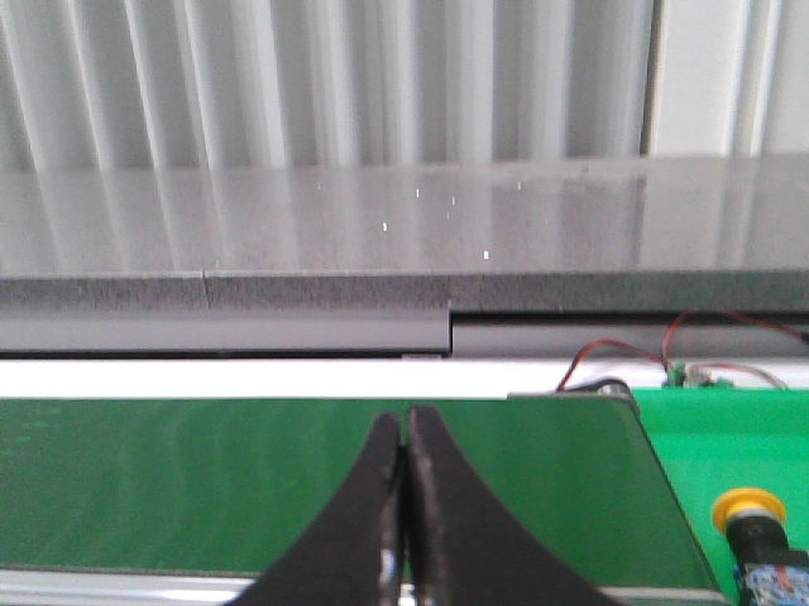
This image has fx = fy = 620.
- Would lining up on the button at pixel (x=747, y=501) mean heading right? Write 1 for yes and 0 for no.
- 1
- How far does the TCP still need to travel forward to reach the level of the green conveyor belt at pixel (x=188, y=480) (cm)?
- 17.8 centimeters ahead.
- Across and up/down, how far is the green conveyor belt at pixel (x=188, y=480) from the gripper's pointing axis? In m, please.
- Go 0.117 meters to the left and 0.142 meters down.
